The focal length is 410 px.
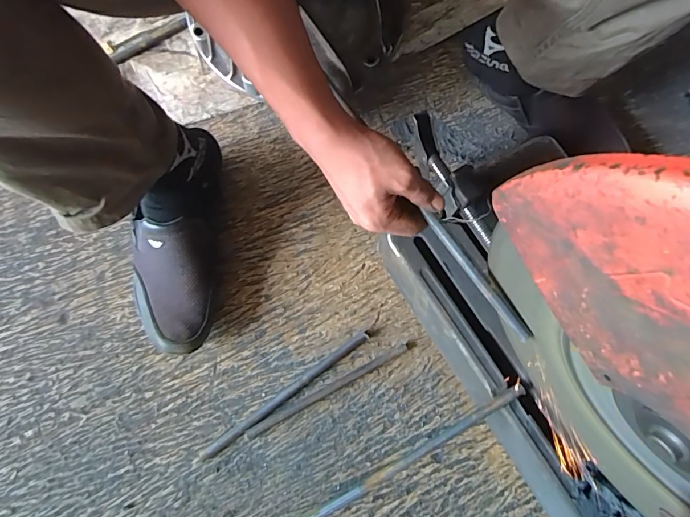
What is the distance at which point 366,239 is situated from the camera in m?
0.562

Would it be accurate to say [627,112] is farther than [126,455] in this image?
Yes

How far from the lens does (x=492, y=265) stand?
36.2 cm

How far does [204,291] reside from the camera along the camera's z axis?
1.626 feet

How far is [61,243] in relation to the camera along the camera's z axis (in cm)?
54.7

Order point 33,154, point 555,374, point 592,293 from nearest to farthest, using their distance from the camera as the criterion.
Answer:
point 592,293, point 33,154, point 555,374

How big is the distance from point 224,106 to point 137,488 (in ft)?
1.673

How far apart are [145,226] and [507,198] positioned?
15.60 inches

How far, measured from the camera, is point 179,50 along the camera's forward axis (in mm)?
609

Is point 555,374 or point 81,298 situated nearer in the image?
point 555,374

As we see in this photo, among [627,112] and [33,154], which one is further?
[627,112]

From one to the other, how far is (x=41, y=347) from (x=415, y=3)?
705mm

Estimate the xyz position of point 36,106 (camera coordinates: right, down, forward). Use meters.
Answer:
(-0.199, -0.098, 0.267)

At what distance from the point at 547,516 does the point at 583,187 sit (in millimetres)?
472

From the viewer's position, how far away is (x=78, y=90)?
11.18 inches

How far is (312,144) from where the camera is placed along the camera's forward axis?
0.325m

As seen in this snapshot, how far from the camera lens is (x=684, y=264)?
0.544ft

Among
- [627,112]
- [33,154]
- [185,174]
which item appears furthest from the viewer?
[627,112]

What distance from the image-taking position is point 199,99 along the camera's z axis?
1.948 feet

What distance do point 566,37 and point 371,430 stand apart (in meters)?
0.495

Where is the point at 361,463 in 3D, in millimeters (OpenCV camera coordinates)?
(20, 250, 506)

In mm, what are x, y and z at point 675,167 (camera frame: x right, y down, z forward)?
(128, -35, 161)

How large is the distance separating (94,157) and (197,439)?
1.133 feet
